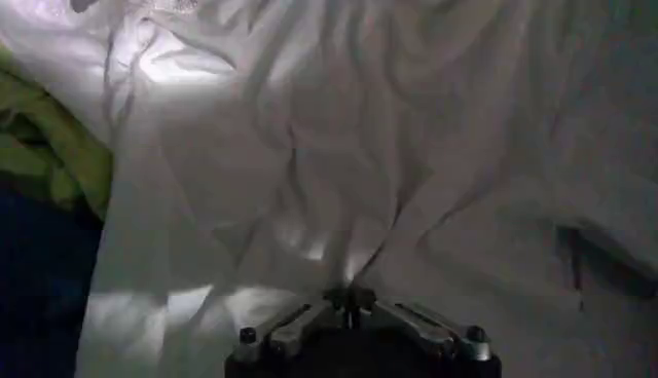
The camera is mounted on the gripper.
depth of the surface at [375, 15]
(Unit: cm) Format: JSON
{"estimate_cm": 17.4}
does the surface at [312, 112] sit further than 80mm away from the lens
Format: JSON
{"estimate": true}
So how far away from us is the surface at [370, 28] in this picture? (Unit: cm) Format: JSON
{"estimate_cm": 17.4}
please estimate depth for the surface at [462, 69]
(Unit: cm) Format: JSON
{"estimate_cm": 17.1}
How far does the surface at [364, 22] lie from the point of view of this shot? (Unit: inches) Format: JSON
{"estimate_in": 6.9}
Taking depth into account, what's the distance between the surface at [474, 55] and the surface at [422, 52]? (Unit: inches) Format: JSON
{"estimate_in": 1.0}
